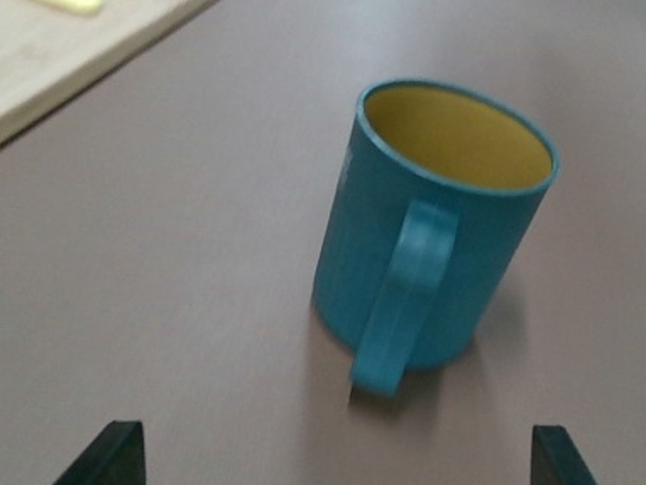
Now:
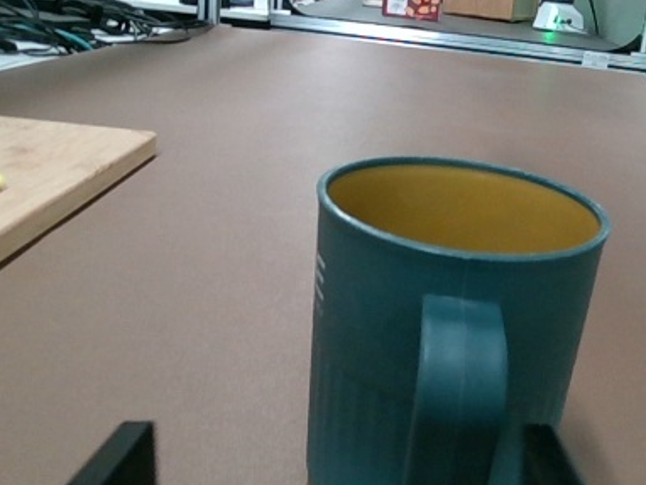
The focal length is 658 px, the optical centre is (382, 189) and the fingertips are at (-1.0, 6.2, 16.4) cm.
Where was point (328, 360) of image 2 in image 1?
[341, 223]
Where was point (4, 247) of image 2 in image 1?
[103, 65]
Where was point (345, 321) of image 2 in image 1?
[357, 202]
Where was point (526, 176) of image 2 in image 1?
[518, 116]
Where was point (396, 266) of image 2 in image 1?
[396, 176]
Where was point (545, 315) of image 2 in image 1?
[489, 229]
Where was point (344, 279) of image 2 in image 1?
[360, 174]
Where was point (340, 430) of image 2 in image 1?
[341, 267]
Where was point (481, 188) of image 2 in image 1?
[478, 119]
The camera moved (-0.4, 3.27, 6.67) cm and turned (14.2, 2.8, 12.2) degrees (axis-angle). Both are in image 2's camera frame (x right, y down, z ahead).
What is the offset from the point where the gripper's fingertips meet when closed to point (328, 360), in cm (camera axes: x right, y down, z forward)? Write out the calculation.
Match in image 1: (341, 223)
Lens distortion: small
Corrected for the turn = (341, 223) rotated by (-14.2, -2.8, -12.2) degrees = (333, 403)
Parallax in y = 403 - 360 = 43 px
Pixels from centre = 403 - 189 = 214 px
Depth = (focal length × move down - pixels from centre × move ahead) / parallax = (658 × 3.27 - 214 × 6.67) / 43 = (2151.66 - 1427.38) / 43 = 724.28 / 43 = 16.8 cm
Right of the camera = (x - centre x) × depth / focal length = (328 - 382) × 16.8 / 658 = -1.4 cm
Down from the camera = (y - centre y) × depth / focal length = (360 - 189) × 16.8 / 658 = 4.4 cm
From the fingertips = (right, down, depth) - fingertips = (-1.4, 4.4, 16.8) - (-1.0, 6.2, 16.4) = (-0.4, -1.8, 0.4) cm
Would closing now pinch that exact spot? no
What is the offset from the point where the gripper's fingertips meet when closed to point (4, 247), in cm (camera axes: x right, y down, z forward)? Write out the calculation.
Match in image 1: (103, 65)
Lens distortion: small
Corrected for the turn = (103, 65) rotated by (-14.2, -2.8, -12.2) degrees = (63, 294)
Parallax in x = 63 - 4 = 59 px
Pixels from centre = 63 - 382 = -319 px
Depth = (focal length × move right - pixels from centre × move ahead) / parallax = (658 × (-0.4) - (-319) × 6.67) / 59 = (-263.2 - (-2127.73)) / 59 = 1864.53 / 59 = 31.6 cm
Right of the camera ≈ -18.3 cm
Down from the camera ≈ 2.8 cm
From the fingertips = (right, down, depth) - fingertips = (-18.3, 2.8, 31.6) - (-1.0, 6.2, 16.4) = (-17.3, -3.4, 15.2) cm
Would closing now pinch that exact spot? no
